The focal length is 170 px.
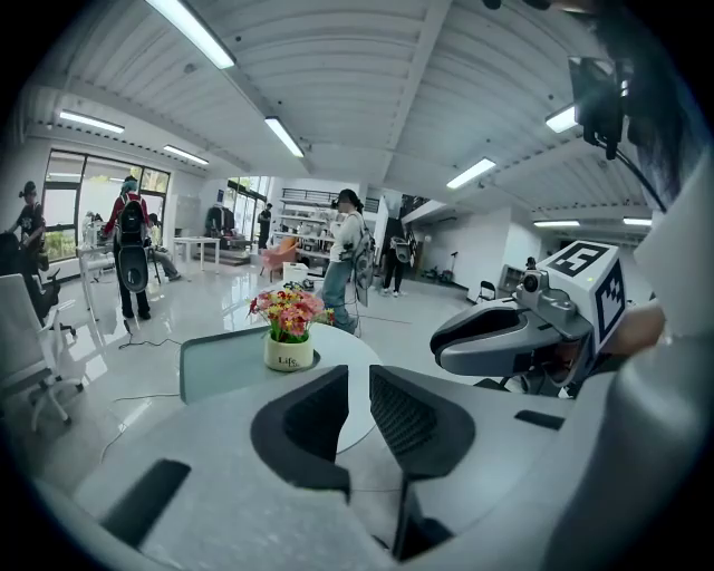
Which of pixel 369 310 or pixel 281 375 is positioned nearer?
pixel 281 375

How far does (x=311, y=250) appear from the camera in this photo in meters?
3.873

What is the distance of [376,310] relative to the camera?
111.88 inches

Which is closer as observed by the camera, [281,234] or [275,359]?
[275,359]

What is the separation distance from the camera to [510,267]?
11.265ft

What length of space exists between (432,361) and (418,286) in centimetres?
314.9

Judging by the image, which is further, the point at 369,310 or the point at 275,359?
the point at 369,310

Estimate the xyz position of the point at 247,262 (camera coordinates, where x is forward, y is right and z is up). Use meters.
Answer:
(4.140, -3.044, 0.605)

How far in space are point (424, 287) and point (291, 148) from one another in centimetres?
447.3

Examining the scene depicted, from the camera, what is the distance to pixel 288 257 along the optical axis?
3.214 m

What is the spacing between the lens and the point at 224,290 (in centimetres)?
234.8

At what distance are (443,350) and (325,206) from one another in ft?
14.442

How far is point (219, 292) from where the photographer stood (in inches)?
87.63

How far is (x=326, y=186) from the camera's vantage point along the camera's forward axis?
14.594 feet

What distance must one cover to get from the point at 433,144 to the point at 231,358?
11.291 ft

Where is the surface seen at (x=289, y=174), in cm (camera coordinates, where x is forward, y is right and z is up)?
(385.5, -182.1, 294.9)

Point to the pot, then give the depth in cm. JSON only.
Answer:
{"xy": [287, 349], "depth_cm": 35.1}

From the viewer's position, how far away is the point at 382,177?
3.656 meters
